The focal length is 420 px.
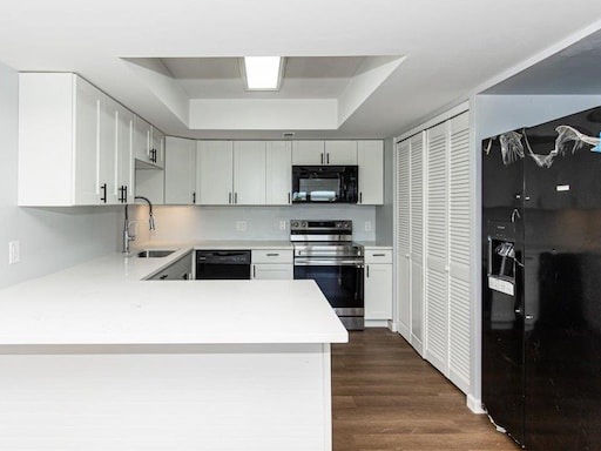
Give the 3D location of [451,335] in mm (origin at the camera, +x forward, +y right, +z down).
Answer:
(3086, 1073, 783)

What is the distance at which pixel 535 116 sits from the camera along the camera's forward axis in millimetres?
2679

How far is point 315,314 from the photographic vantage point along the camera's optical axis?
65.1 inches

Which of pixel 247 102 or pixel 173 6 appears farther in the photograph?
pixel 247 102

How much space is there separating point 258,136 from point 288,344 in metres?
2.97

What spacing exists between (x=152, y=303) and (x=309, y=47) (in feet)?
4.34

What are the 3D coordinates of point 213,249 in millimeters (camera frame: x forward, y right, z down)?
(4210, -879, 241)

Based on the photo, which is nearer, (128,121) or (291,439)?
(291,439)

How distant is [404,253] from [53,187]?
9.78ft

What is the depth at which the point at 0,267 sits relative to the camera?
2.02m

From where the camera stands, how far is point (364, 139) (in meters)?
4.53

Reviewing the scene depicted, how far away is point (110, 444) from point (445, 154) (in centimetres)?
270

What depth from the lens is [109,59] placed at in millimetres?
2019

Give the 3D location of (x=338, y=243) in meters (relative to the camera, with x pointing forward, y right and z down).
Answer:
(4.74, 0.42, 0.20)

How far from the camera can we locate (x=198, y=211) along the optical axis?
4.85 metres

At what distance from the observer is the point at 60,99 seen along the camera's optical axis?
220cm

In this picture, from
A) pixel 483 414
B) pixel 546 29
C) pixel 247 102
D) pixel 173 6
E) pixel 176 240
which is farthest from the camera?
pixel 176 240

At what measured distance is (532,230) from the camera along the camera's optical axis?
6.95 feet

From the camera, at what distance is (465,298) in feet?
9.35

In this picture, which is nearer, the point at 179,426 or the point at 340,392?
the point at 179,426

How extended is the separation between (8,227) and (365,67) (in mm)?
2295

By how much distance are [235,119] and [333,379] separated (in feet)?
7.81

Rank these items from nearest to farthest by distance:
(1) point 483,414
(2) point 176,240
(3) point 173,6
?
(3) point 173,6
(1) point 483,414
(2) point 176,240
